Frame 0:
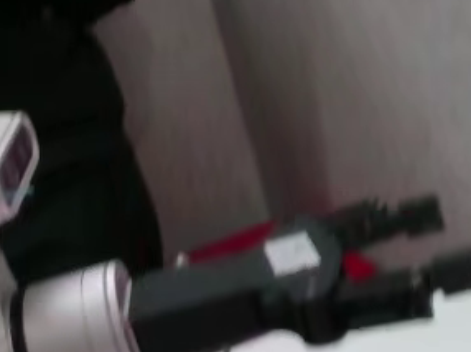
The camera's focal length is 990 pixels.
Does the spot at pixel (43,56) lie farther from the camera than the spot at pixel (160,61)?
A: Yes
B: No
B
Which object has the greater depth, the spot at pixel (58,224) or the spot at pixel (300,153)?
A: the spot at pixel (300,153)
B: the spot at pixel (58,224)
A
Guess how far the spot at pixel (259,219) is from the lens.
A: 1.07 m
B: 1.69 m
B
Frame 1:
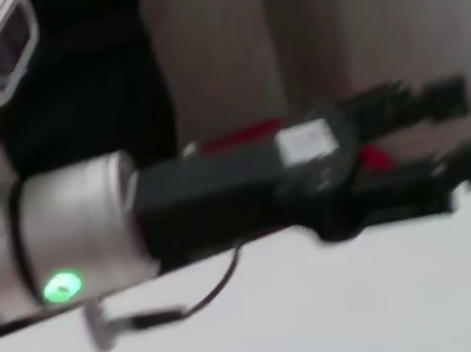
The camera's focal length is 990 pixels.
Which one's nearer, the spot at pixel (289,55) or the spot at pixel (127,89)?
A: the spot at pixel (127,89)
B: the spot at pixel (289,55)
A
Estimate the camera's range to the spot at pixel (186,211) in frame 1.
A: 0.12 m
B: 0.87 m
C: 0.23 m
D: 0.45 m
D
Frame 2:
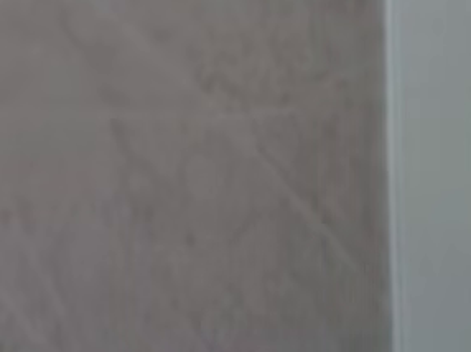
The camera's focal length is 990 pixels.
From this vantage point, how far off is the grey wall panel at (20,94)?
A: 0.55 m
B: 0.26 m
A
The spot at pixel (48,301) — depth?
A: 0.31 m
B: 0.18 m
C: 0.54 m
C
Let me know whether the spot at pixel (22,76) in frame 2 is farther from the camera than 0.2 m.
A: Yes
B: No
A
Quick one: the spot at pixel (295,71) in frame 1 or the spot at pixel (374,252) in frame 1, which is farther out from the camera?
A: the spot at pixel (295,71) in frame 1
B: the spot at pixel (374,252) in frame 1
A
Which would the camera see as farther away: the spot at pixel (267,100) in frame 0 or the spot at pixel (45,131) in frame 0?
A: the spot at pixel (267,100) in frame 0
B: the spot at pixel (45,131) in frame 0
A
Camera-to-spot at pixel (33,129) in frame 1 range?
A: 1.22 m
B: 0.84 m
A
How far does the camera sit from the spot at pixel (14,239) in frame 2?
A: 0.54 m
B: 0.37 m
A
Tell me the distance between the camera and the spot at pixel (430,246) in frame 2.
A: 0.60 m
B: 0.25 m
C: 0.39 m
A
